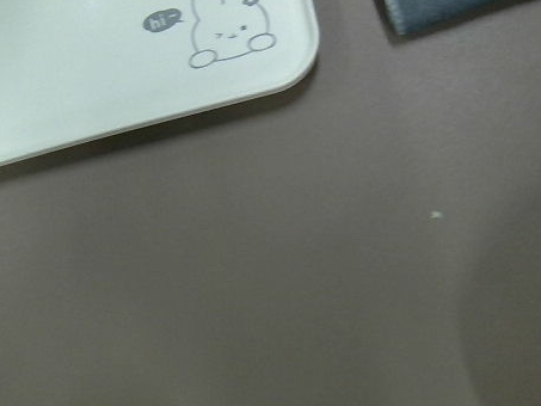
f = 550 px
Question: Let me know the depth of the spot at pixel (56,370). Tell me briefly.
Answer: About 13.7 inches from the camera.

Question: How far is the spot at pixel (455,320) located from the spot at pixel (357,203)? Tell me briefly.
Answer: Estimated: 3.5 inches.

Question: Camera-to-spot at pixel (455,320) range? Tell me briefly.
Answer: Somewhere near 11.9 inches.

